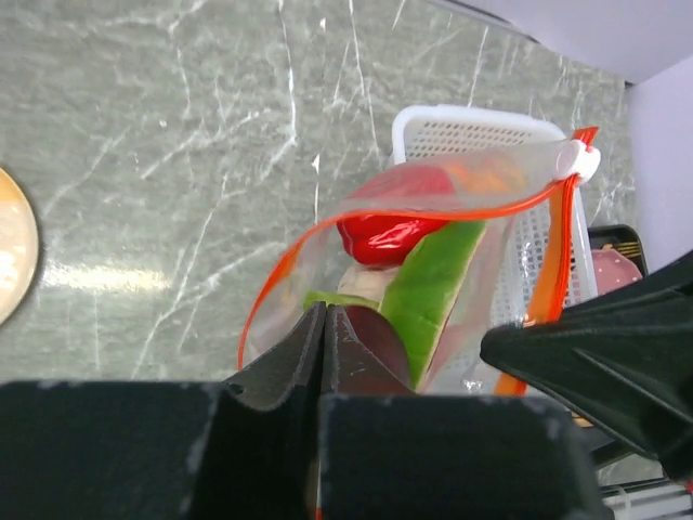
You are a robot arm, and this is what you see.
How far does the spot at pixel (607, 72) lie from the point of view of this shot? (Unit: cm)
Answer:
~77.5 centimeters.
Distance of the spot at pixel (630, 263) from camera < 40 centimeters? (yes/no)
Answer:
No.
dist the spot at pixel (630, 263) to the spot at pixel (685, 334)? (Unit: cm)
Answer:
~62.5 centimeters.
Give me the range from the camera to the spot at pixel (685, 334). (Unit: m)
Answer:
~0.158 meters.
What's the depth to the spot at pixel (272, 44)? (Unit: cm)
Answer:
~52.3 centimeters.
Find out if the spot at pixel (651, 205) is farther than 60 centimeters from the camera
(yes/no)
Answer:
Yes.
